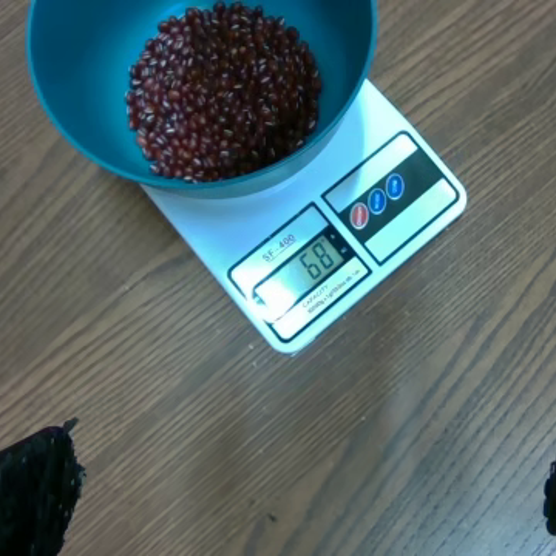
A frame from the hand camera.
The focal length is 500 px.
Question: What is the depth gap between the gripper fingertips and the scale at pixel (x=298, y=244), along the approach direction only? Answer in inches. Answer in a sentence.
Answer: Along where the gripper points, the separation between its tips and the scale at pixel (x=298, y=244) is 8 in.

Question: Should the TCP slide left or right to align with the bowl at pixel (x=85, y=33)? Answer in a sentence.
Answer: To center on the bowl at pixel (x=85, y=33), the arm must translate left.

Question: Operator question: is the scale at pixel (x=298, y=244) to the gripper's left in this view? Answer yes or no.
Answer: Yes.

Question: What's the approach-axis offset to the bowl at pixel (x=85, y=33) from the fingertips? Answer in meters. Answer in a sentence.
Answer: To be level with the bowl at pixel (x=85, y=33), the gripper must still advance 0.23 m.

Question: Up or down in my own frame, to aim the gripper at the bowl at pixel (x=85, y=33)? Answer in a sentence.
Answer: To aim directly at the bowl at pixel (x=85, y=33), the end effector must shift, in its own frame, up.

